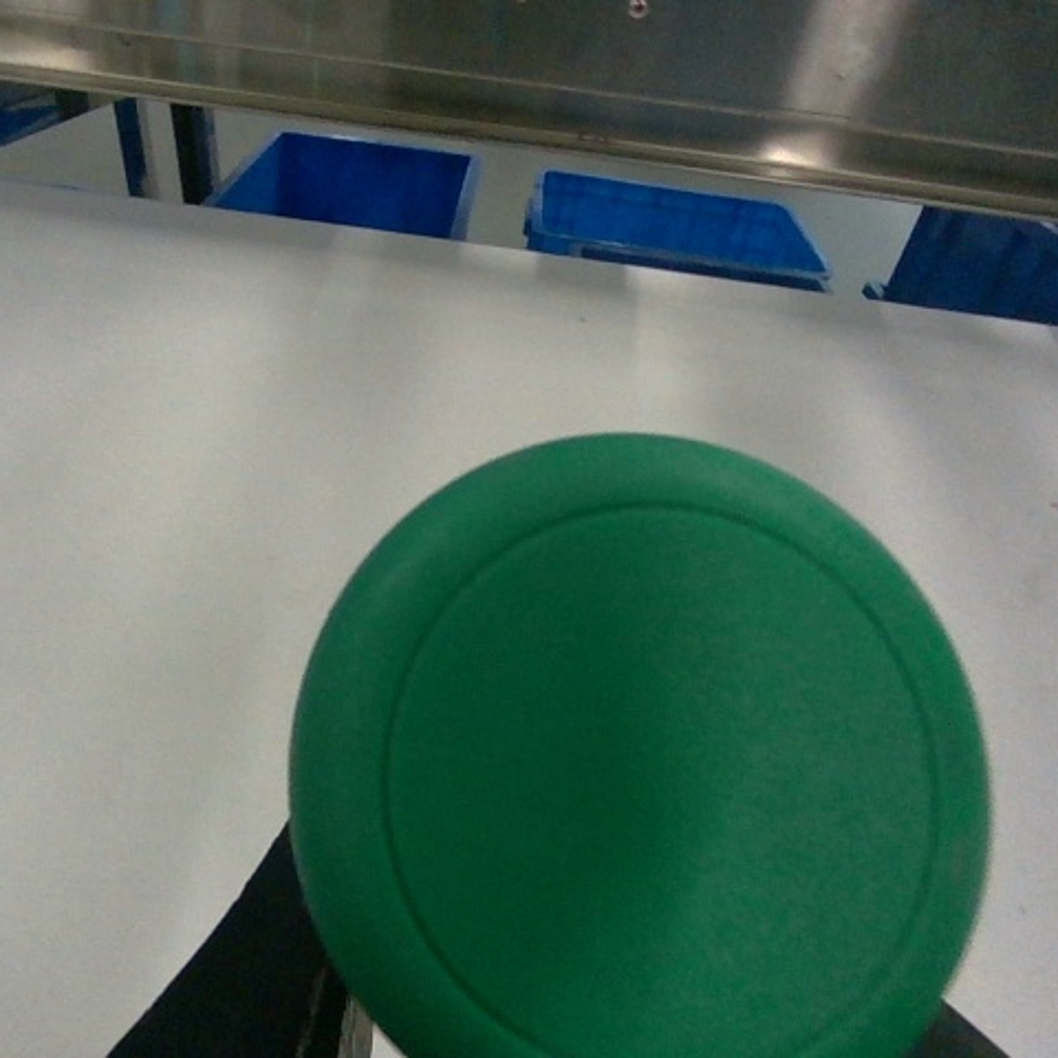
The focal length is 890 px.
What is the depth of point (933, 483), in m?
0.442
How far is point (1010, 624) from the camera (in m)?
0.382
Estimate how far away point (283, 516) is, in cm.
38.9
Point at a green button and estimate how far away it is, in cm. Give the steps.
Pixel: (642, 761)
Edges: (292, 746), (984, 746)
Apparent span = 984 - 292 = 692 px
Actual span ≈ 5.3 cm
Distance from the camera = focal length × actual span / apparent span = 890 × 5.3 / 692 = 6.8 cm
